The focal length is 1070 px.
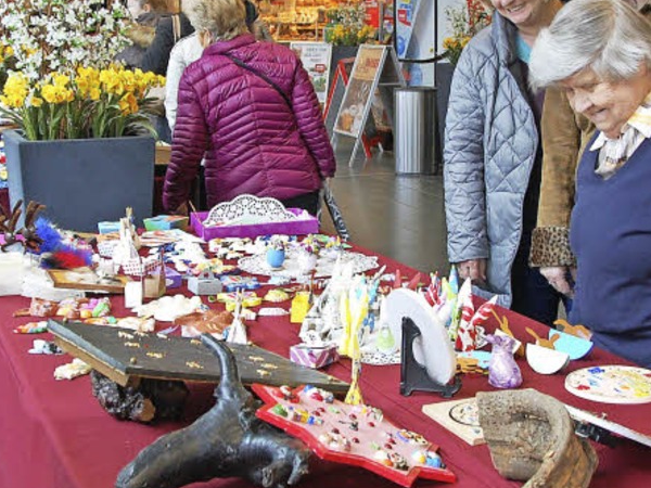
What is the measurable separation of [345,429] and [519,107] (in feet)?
5.01

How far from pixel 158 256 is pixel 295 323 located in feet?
1.61

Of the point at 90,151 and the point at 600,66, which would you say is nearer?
the point at 600,66

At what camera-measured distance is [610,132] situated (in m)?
1.91

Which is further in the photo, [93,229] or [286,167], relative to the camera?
[286,167]

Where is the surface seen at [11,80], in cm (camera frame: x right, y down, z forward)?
(-92, -48, 310)

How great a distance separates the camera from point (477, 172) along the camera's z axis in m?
2.80

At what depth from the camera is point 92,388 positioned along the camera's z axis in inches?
66.3

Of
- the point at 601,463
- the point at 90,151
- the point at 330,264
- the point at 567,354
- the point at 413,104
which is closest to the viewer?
the point at 601,463

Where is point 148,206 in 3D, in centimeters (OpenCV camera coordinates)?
(-52, -11, 313)

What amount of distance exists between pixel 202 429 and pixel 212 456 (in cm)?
4

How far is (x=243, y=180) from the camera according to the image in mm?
3667

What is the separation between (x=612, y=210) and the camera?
75.2 inches

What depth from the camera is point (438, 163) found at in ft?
31.7

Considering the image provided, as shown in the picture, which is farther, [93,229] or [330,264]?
[93,229]

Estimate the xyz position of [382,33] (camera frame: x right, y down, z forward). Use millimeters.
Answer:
(669, -2479, 12505)

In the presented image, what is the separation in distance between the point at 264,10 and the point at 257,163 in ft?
43.5

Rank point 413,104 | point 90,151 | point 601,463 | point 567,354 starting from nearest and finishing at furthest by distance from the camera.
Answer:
point 601,463 → point 567,354 → point 90,151 → point 413,104

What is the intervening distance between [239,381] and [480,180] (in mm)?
1536

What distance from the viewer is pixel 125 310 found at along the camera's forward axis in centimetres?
219

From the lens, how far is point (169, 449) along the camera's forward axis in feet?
4.27

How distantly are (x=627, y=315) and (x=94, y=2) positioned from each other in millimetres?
2384

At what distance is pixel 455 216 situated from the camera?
2.80 metres
